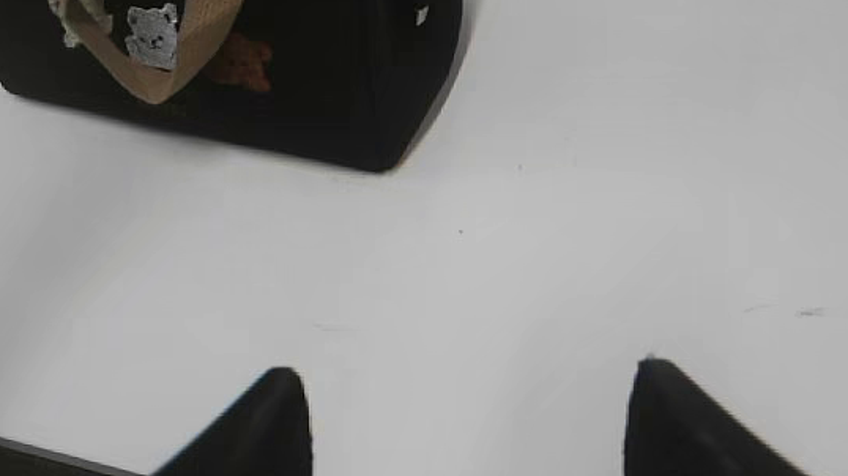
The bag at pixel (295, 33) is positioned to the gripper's left.
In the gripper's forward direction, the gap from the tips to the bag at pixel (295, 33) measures 12 in.
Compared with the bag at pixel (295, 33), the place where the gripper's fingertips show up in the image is lower.
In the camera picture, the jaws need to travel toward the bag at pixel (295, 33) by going up.
